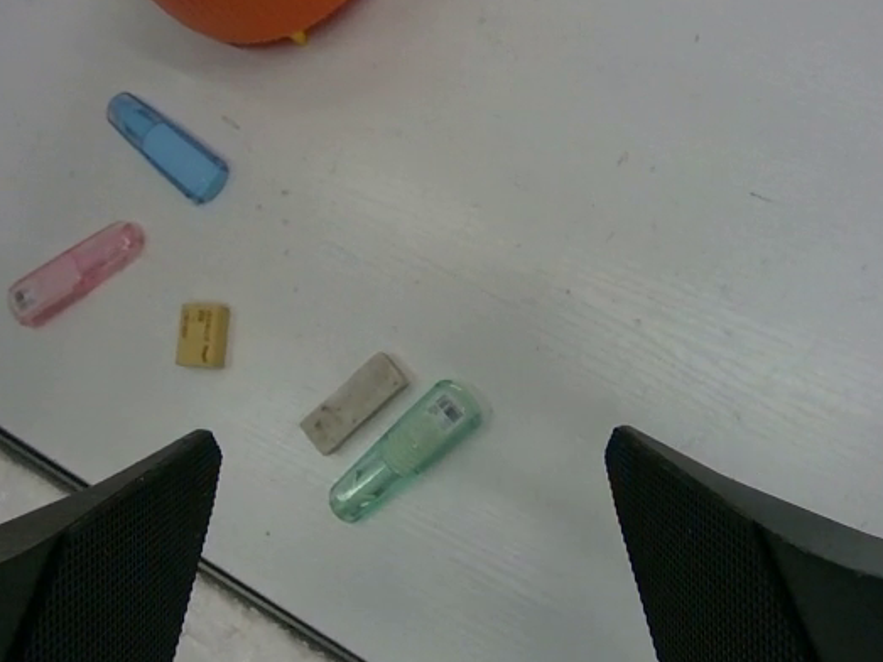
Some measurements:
[request] Determine whether the blue-ended highlighter is wider than 1 centimetre.
[reply] yep
[request] From this vantage point, how far off is the small tan rectangular block at <205, 321>?
[reply] 33.8 centimetres
[request] Is the small tan rectangular block at <205, 321> more than 1.2 centimetres in width?
[reply] yep
[request] How far apart are the blue-ended highlighter at <174, 152> and the small tan rectangular block at <205, 321> in real space, point to point?
[reply] 9.2 centimetres
